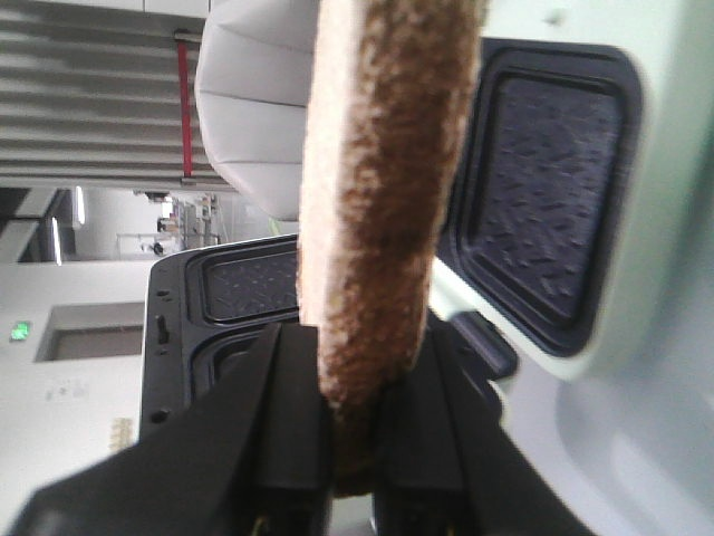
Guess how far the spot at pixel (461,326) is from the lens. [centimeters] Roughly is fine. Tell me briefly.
Looks like 31 cm.
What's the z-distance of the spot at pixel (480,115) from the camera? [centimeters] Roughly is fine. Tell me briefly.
Around 31 cm.
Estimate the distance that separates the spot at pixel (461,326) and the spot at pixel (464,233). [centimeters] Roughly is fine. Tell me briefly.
The distance is about 6 cm.
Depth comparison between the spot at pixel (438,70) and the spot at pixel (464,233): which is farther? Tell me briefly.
Probably the spot at pixel (464,233).
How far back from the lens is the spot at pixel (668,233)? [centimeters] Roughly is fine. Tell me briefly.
Maybe 23 cm.
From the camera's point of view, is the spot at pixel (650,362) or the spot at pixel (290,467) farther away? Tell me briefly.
The spot at pixel (650,362) is farther.
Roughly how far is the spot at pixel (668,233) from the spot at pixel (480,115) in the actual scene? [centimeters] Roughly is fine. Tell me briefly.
It comes to 13 cm.
